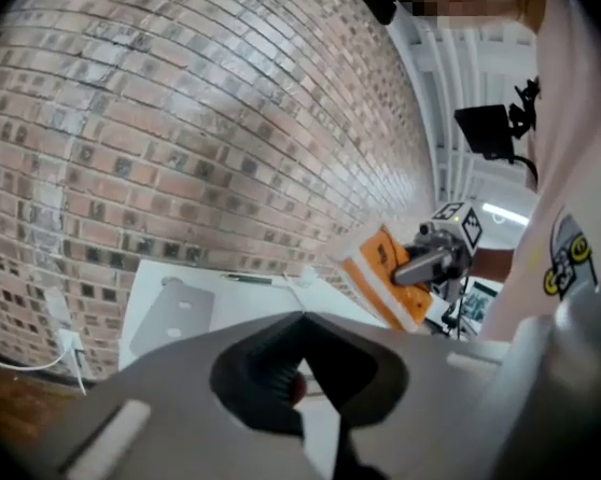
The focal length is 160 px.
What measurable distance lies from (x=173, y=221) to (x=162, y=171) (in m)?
0.130

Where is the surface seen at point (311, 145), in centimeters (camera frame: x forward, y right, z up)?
(53.0, 4.3, 33.7)

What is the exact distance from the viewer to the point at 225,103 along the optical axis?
316mm

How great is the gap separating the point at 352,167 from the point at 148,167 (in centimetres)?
76.6

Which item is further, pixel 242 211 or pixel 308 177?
pixel 308 177

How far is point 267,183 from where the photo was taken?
19.17 inches

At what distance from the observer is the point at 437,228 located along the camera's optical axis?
0.732 ft

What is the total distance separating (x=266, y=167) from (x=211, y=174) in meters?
0.166

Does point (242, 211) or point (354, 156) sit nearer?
point (242, 211)

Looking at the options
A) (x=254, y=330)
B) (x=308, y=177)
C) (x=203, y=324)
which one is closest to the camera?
(x=254, y=330)

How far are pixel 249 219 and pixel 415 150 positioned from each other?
1505 millimetres

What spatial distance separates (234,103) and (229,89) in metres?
0.041

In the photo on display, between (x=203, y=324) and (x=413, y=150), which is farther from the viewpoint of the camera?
(x=413, y=150)

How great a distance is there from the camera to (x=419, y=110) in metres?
0.991

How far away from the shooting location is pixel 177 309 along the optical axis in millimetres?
261

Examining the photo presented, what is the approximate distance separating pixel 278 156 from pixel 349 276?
17.55 inches

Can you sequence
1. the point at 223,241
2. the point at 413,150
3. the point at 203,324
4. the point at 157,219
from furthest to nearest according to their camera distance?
the point at 413,150 → the point at 223,241 → the point at 157,219 → the point at 203,324

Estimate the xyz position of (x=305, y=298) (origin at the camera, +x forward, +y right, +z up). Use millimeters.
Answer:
(569, 18, -213)

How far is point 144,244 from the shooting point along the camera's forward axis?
32.1 cm

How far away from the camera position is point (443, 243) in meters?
0.205

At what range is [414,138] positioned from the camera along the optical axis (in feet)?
3.457

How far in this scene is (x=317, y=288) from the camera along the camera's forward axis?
0.694 meters

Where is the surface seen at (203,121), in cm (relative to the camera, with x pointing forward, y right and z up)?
(30.4, -23.8, 29.4)
